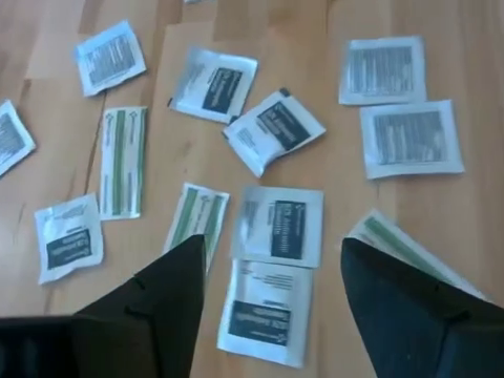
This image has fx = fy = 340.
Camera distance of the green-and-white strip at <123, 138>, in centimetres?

26.1 cm

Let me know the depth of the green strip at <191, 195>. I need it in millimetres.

239 mm

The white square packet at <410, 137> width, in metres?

0.057 m

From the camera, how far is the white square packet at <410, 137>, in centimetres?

21.7 cm

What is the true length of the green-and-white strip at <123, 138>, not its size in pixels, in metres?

0.088 m

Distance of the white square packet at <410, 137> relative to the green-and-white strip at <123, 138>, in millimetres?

204 mm

